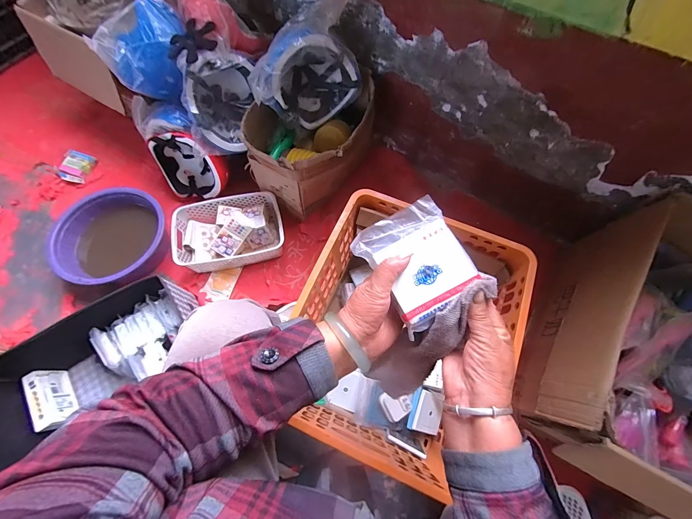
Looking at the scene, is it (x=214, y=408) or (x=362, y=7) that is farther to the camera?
(x=362, y=7)

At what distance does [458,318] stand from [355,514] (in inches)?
8.27

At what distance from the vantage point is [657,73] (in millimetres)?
506

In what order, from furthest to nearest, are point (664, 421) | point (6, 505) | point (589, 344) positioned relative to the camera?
point (664, 421)
point (589, 344)
point (6, 505)

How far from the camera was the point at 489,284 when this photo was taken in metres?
0.30

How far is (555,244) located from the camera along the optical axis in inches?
35.73

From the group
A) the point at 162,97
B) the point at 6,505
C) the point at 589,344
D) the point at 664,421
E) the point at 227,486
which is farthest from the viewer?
the point at 162,97

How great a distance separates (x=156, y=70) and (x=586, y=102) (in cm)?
98.0

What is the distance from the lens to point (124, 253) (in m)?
0.91

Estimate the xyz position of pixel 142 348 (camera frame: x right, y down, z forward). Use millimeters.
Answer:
(-497, 217, 716)

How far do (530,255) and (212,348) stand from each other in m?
0.58

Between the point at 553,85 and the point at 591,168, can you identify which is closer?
the point at 553,85

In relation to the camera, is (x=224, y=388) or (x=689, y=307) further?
(x=689, y=307)

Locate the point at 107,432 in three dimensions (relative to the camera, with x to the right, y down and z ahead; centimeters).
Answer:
(-17.7, 12.9, 21.8)

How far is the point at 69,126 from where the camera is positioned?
1.07m

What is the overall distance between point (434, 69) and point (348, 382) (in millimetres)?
786

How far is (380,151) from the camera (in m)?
1.01

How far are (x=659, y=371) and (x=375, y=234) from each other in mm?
688

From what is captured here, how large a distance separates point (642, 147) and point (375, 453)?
79.7 centimetres

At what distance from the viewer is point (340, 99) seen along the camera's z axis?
805mm

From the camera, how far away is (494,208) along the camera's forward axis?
935 mm

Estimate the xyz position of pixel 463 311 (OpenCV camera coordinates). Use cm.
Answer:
(12.2, 5.4, 30.6)

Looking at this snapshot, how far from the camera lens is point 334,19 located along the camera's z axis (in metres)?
0.64
